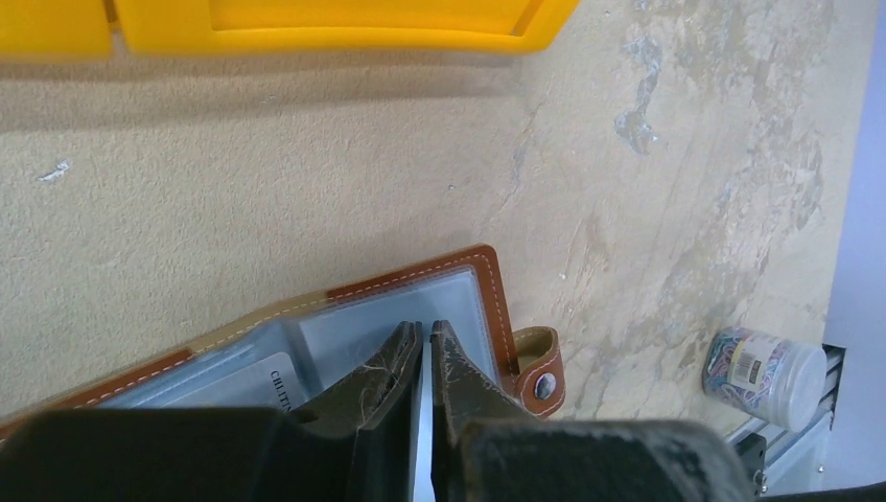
Can you tell whether the white credit card is farther from the camera or closer to it than the yellow bin located at [170, 26]?
Answer: Farther.
Does a move to the right take the gripper away from the white credit card?
Answer: Yes.
Would the yellow bin located at [170, 26] need to move right or left in this photo to end up aligned with the gripper?
Answer: Right.
On the screen, to get to the white credit card, which vertical direction does the yellow bin located at [170, 26] need to take?
Answer: Down.
